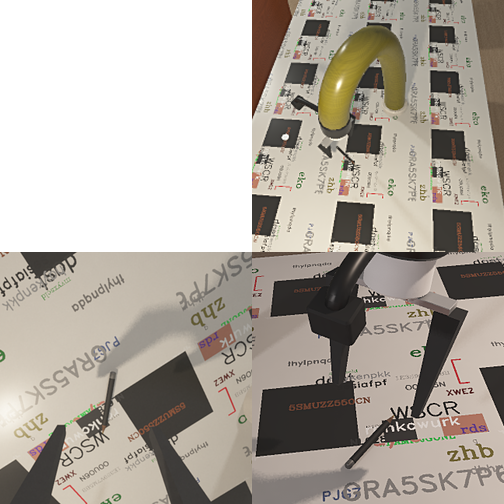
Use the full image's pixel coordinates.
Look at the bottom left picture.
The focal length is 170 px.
Input: The pen near column 108, row 400: how far in front of the fingers, along the direction the hand points? Roughly is fine.
Output: 7 cm.
